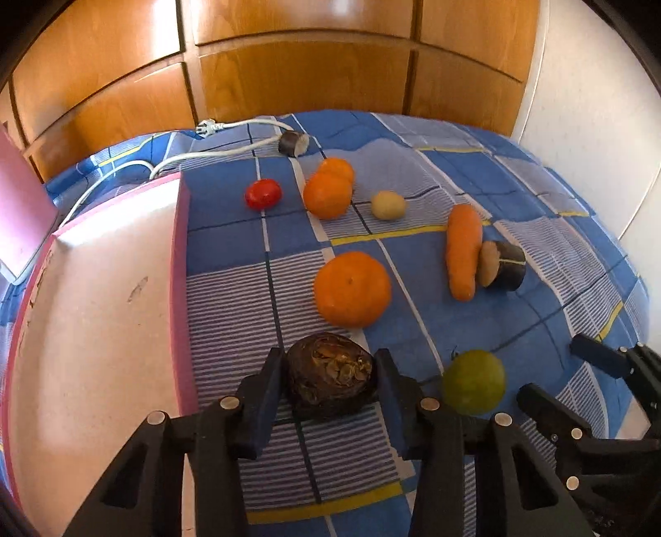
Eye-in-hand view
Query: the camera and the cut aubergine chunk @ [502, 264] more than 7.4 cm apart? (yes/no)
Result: yes
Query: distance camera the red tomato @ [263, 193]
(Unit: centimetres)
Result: Roughly 19.0 cm.
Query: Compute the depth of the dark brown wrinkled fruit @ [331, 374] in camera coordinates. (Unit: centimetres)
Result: Estimated at 10.0 cm.
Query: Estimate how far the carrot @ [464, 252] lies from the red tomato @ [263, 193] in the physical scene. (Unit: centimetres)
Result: Roughly 15.7 cm in a straight line.
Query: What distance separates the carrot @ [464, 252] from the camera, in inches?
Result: I'd estimate 5.9 in.
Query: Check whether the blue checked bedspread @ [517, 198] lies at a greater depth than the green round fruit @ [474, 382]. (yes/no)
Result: yes
